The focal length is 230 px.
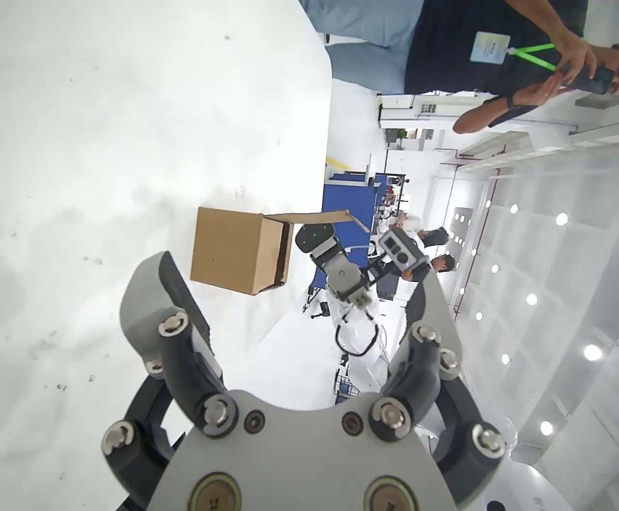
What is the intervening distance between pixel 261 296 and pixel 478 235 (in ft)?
25.769

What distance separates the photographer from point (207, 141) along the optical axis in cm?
24.1

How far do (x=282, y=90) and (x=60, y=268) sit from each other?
1.260ft

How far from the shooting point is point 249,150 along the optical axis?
31.4cm

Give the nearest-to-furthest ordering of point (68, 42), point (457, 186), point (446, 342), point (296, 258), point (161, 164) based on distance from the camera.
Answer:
point (446, 342) < point (68, 42) < point (161, 164) < point (296, 258) < point (457, 186)

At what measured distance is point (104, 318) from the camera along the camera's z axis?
0.172 metres

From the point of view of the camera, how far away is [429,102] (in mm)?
5285

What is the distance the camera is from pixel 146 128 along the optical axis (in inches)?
7.01

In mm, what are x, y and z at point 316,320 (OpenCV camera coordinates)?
(272, 1030, 4051)

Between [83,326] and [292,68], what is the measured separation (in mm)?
462

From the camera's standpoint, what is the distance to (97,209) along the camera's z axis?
156 mm

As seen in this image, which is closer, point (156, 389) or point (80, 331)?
point (156, 389)

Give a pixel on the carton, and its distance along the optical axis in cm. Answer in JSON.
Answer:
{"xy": [239, 249], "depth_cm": 24.3}

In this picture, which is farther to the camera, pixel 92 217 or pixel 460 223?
pixel 460 223

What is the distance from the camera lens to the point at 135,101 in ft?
0.540

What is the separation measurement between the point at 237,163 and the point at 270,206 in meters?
0.111

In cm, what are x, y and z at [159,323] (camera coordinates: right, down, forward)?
(-4.7, 2.0, 7.5)

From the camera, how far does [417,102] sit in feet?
17.690
